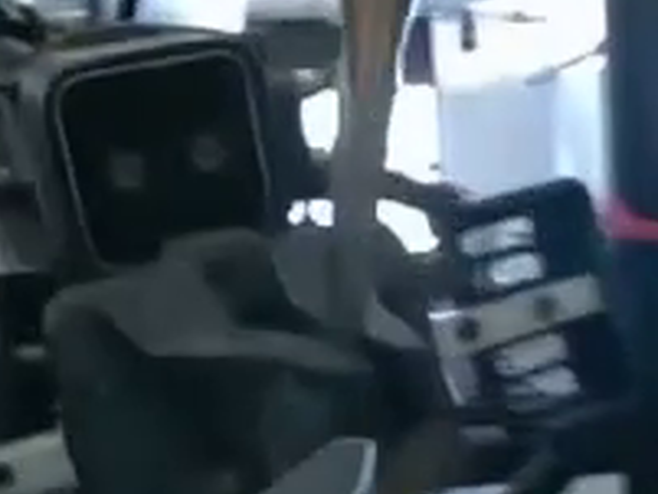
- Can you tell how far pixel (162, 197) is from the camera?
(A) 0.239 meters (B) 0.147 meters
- (A)
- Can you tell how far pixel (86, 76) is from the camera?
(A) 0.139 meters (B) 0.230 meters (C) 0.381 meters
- (B)
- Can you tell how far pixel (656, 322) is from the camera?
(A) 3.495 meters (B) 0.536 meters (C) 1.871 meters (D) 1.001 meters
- (B)
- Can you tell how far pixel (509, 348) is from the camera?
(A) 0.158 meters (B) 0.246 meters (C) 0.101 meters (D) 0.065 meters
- (B)
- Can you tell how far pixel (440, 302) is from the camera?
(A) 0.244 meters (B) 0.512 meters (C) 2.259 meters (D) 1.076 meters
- (A)
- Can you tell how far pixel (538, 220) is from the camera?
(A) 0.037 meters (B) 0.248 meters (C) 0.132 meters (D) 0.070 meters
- (B)
